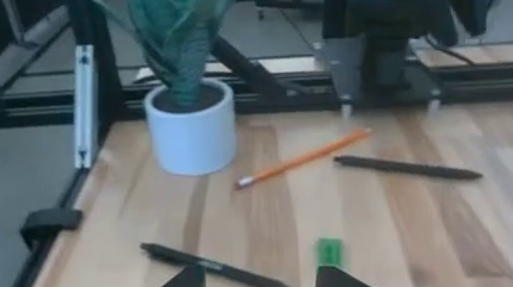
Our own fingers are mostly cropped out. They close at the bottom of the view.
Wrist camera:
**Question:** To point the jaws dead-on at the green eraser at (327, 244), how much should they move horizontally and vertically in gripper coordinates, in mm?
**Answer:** right 83 mm / down 116 mm

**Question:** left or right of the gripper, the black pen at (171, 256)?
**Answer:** left

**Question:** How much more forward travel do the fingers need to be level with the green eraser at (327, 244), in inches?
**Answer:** about 10 in

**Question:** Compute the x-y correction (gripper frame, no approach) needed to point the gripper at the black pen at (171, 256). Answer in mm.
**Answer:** left 53 mm / down 129 mm

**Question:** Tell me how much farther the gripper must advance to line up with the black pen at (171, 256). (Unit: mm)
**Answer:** about 265 mm

